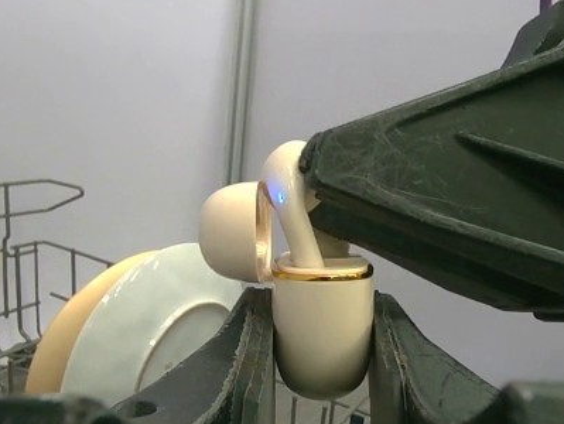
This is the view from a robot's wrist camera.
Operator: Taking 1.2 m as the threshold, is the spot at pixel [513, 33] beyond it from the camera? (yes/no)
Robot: no
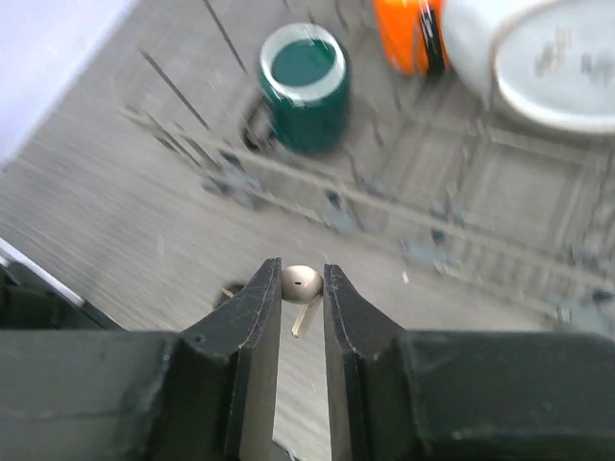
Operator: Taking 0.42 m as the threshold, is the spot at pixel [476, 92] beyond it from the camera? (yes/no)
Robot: no
